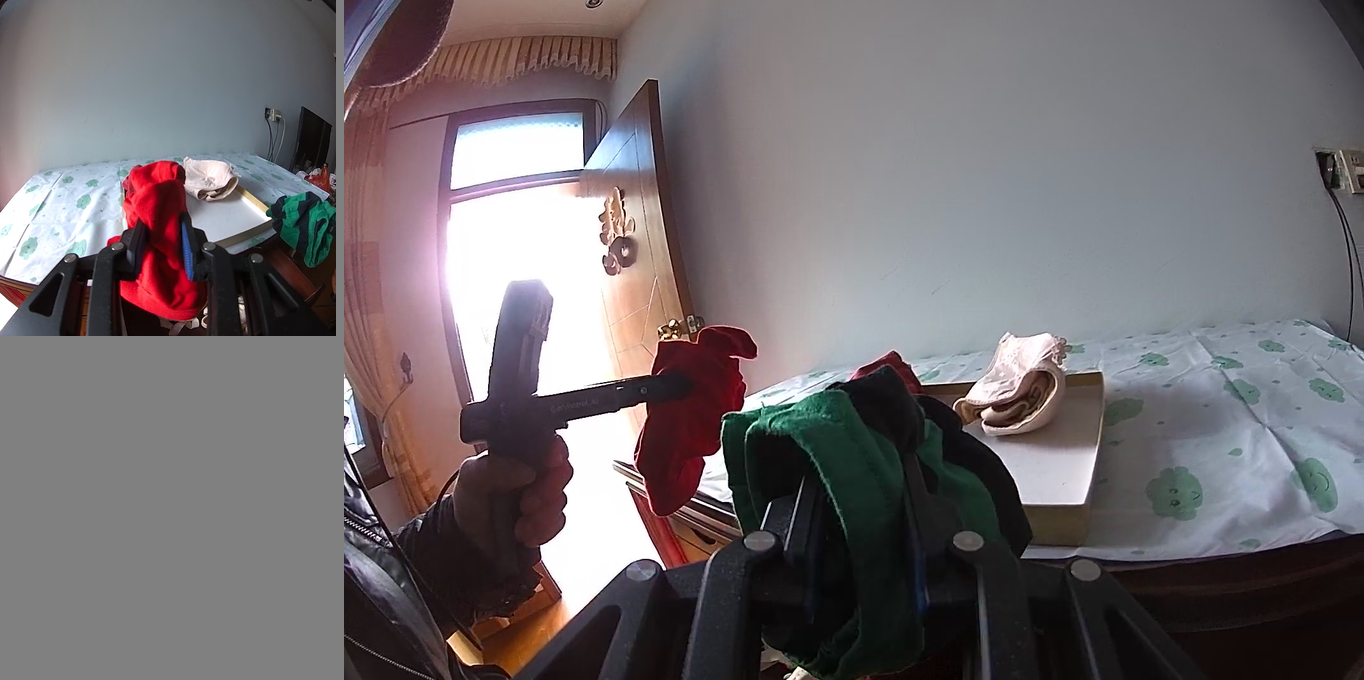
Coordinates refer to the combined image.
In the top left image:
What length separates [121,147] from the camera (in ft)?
2.207

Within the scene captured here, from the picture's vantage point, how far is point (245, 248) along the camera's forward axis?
236 millimetres

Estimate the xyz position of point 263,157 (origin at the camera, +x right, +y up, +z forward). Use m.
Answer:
(0.632, 0.077, 0.922)

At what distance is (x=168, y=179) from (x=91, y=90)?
0.628 metres

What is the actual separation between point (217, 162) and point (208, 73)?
19.99 inches

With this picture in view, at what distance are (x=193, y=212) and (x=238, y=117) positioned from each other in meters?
0.659

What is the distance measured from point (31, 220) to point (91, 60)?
62.8 cm

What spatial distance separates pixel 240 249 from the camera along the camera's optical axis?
0.235m

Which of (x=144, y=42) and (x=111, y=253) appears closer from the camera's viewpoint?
(x=111, y=253)

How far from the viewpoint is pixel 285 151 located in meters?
0.985

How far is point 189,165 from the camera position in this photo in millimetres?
446

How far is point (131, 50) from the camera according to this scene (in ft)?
1.741

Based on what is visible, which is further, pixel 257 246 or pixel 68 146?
pixel 68 146

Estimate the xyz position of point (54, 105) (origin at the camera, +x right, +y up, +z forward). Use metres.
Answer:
(-0.479, 0.279, 0.516)

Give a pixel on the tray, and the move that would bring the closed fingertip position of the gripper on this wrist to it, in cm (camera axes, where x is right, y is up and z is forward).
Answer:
(233, 220), offset (14.8, -7.0, 18.7)

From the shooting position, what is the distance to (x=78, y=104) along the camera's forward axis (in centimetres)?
55.3

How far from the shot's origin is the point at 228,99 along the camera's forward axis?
72.9 cm

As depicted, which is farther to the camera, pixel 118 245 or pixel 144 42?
pixel 144 42
